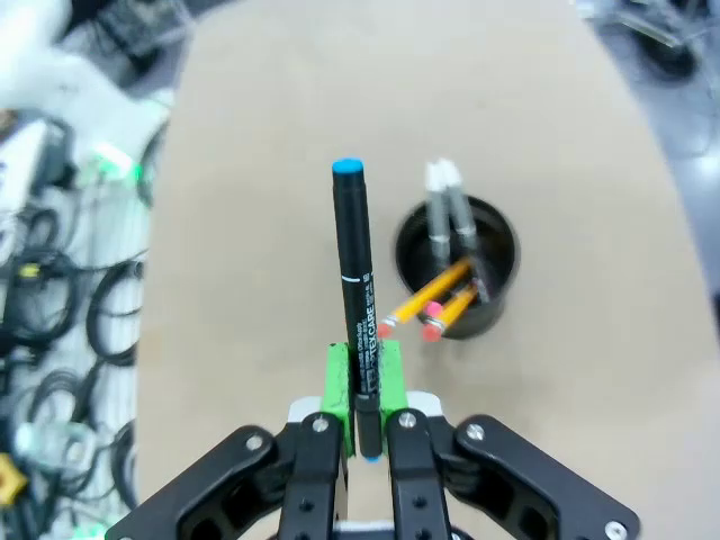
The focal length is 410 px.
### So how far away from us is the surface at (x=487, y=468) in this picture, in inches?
3.4 inches

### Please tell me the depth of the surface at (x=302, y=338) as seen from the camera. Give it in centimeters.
36.6 centimeters

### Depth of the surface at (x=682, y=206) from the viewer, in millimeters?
317 millimeters

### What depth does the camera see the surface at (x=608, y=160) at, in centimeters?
34.9 centimeters

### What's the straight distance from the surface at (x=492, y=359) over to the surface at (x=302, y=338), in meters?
0.169 meters

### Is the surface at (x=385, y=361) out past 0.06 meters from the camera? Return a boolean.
true

